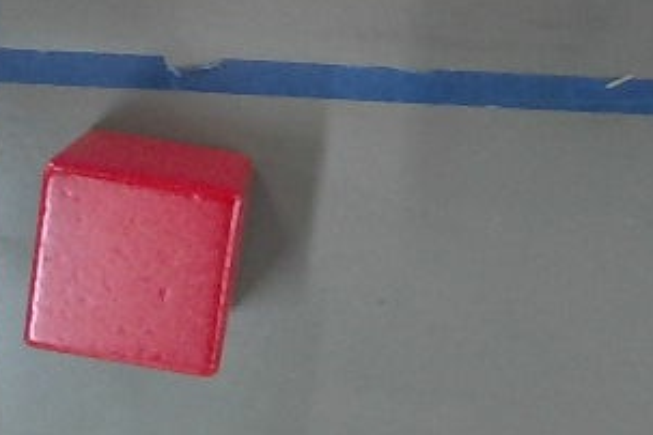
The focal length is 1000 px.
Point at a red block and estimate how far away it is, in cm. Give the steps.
Position in the image: (141, 218)
Opposite edges: (36, 234), (236, 266)
Size in pixels = sqrt((236 - 36)^2 + (266 - 234)^2) = 203 px
Actual size ≈ 4.8 cm
Distance from the camera = focal length * actual size / size in pixels = 1000 * 4.8 / 203 = 23.6 cm
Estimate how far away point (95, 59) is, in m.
0.283
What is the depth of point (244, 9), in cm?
27.9
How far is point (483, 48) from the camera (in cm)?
27.8
